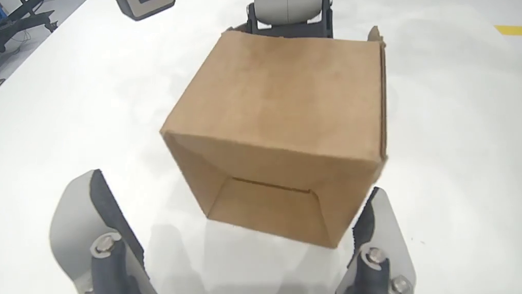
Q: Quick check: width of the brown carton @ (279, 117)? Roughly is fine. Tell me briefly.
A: Close to 0.09 meters.
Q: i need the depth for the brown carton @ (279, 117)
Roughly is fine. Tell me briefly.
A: Close to 0.10 meters.
